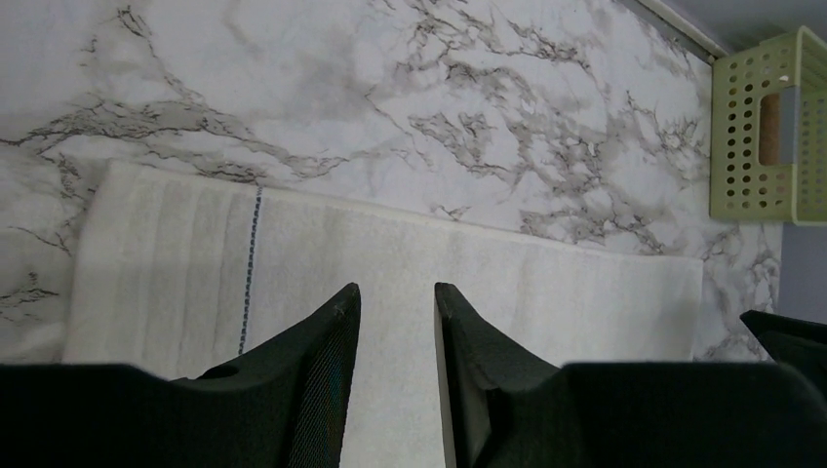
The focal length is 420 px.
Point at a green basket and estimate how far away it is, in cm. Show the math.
Pixel: (759, 192)
Edges: (768, 40), (768, 219)
Apparent size = 219 − 40 = 179 px
Real size ≈ 19.5 cm
Distance from the camera = focal length × real size / apparent size = 420 × 19.5 / 179 = 45.8 cm
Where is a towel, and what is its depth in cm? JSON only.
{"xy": [214, 257], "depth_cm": 20.7}
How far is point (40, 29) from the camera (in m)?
0.17
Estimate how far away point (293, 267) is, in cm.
22.9
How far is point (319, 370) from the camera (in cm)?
8.0
